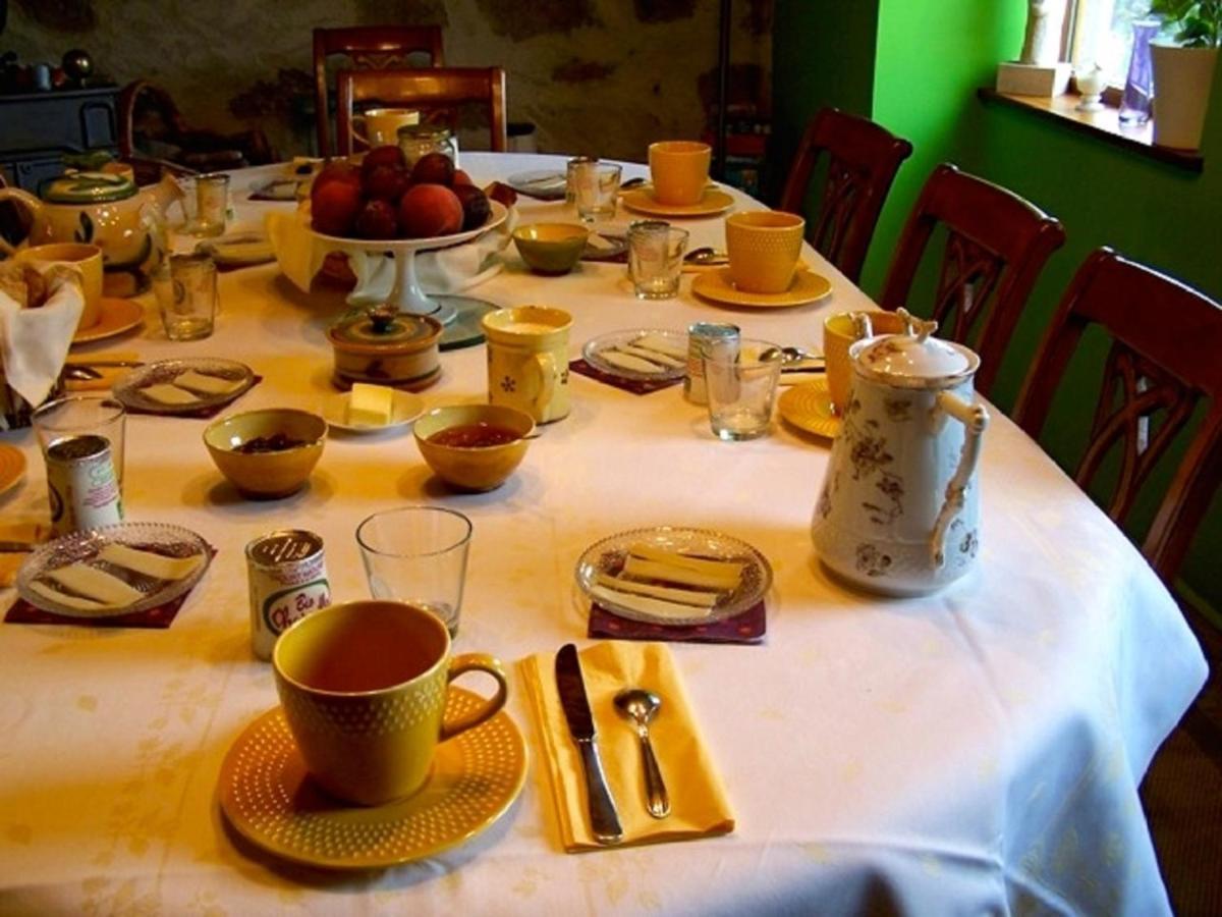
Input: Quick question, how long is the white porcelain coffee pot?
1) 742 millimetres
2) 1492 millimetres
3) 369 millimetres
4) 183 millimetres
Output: 4
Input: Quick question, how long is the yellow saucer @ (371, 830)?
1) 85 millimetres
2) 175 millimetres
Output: 2
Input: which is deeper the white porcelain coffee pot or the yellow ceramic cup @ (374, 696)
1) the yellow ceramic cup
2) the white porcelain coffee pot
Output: 2
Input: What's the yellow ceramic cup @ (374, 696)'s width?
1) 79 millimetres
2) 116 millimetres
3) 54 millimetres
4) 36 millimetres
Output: 2
